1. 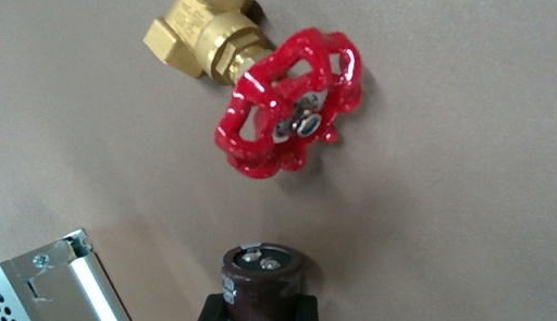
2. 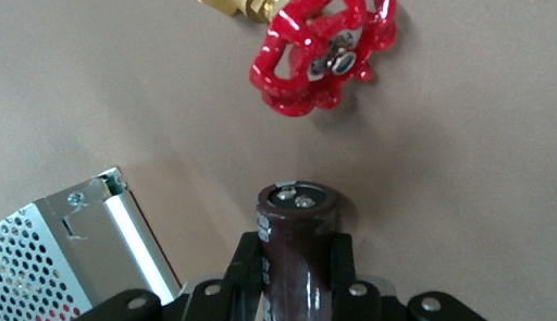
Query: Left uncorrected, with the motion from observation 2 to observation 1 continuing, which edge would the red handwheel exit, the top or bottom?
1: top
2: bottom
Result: 2
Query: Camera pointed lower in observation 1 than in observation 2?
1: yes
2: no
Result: 2
